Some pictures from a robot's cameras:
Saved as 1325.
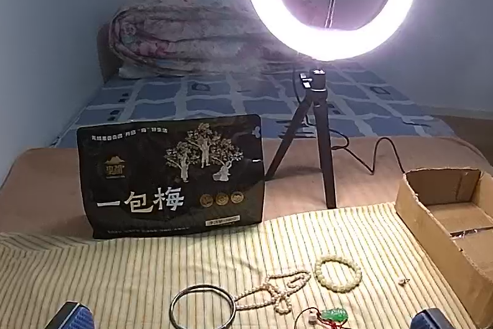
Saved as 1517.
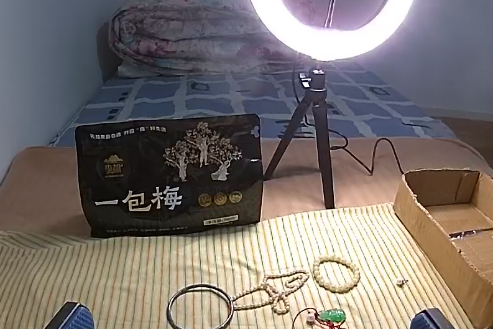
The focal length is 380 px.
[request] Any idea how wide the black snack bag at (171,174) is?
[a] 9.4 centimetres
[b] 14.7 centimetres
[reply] b
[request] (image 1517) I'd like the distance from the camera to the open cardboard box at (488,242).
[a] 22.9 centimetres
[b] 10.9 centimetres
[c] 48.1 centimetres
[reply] c
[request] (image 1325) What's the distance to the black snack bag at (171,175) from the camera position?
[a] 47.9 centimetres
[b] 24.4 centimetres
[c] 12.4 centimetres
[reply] a
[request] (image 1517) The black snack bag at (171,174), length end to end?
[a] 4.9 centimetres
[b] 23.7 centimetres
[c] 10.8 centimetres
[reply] b
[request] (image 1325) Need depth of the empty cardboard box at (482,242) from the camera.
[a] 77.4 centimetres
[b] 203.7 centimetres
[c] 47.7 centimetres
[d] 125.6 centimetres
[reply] c
